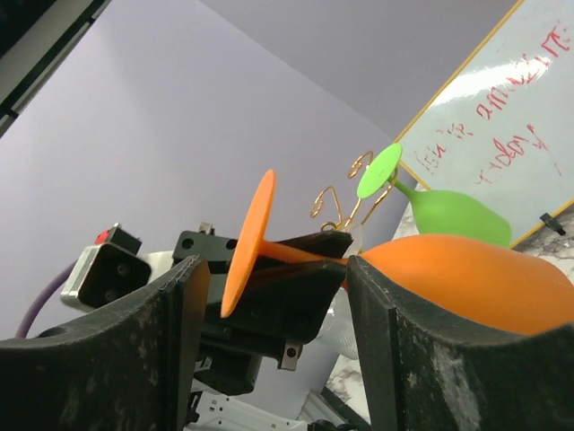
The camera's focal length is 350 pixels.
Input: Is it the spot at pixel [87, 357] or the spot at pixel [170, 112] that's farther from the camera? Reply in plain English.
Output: The spot at pixel [170, 112].
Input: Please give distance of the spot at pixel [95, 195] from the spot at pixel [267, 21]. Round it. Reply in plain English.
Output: Approximately 59 cm.
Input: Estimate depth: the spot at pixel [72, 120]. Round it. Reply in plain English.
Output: It's about 79 cm away.
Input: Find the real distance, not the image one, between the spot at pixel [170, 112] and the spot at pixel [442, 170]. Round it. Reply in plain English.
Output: Straight line: 64 cm.
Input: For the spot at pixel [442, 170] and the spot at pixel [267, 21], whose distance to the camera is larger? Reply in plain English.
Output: The spot at pixel [267, 21] is deeper.
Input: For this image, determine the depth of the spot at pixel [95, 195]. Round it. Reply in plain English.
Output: 79 cm, roughly.
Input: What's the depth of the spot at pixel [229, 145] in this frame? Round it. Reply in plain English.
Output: I'd estimate 90 cm.
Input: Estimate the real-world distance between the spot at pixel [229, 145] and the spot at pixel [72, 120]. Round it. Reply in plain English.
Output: 36 cm or so.
